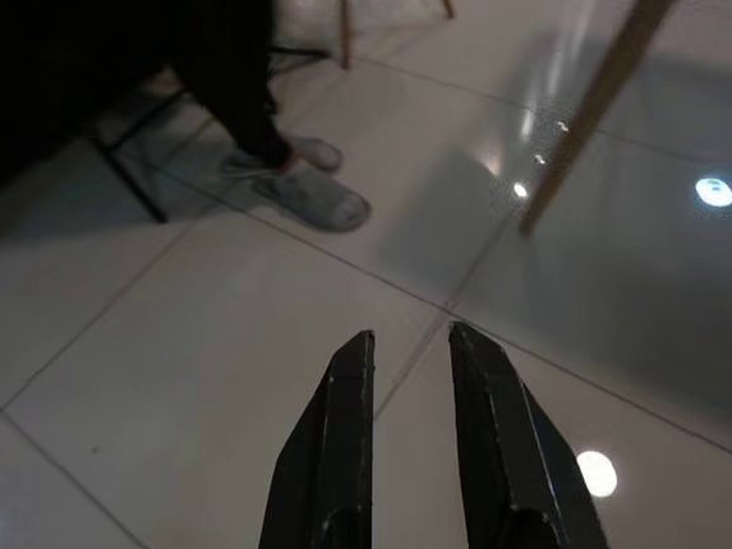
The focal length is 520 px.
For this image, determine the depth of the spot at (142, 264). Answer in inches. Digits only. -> 39.1
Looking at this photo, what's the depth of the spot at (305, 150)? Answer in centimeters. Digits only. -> 105.8
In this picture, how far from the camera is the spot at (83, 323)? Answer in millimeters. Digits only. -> 934
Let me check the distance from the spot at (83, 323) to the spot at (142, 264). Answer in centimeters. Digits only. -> 14.6
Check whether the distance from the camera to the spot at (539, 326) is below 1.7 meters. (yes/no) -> yes
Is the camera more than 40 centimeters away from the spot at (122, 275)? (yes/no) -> yes
